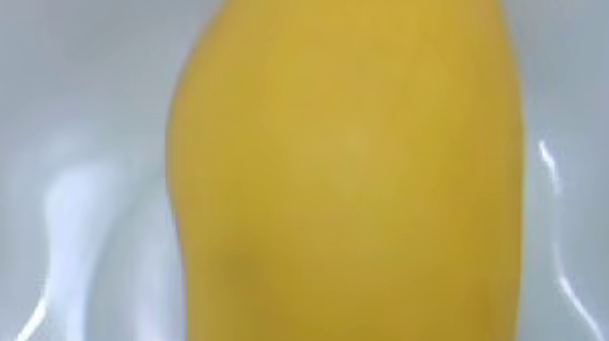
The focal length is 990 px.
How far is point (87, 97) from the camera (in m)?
0.194
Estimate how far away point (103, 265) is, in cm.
20.1
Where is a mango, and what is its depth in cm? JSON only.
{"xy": [345, 229], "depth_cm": 15.3}
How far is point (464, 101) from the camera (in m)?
0.163
